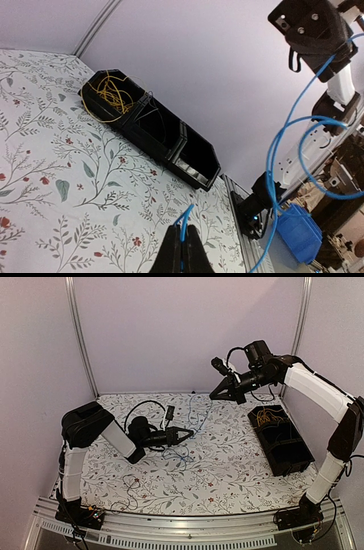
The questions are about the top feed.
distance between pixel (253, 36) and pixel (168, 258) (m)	0.70
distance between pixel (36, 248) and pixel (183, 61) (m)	0.63
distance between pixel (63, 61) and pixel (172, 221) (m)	0.52
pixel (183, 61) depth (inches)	25
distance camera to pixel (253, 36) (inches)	23
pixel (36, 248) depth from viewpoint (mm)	122
